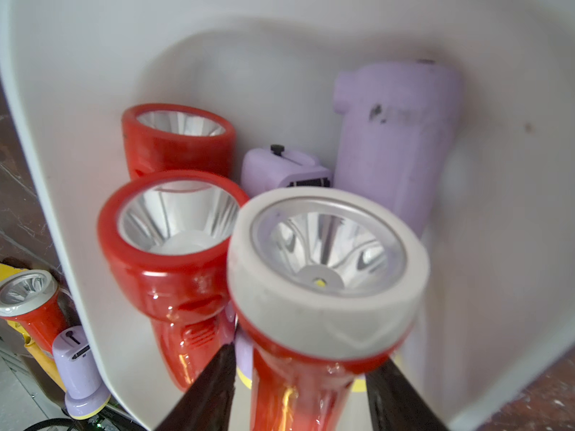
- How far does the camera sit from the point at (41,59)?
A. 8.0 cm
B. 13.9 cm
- A
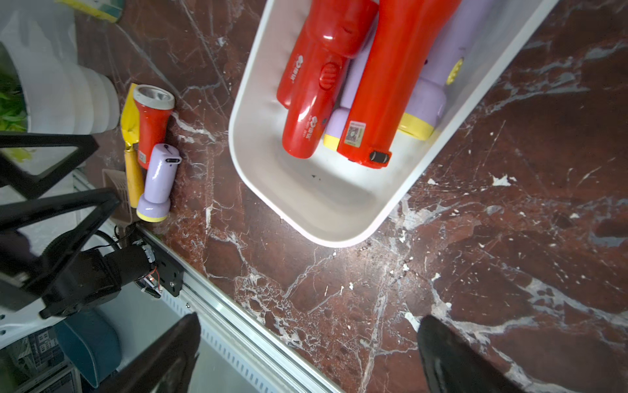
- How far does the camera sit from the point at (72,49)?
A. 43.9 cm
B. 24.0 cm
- A
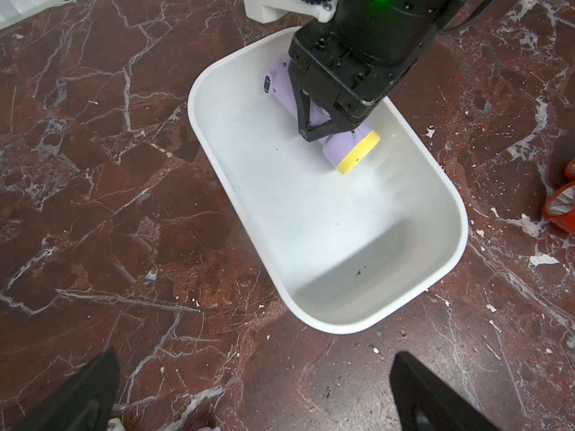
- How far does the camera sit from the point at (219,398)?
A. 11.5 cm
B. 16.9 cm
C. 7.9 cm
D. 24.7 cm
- D
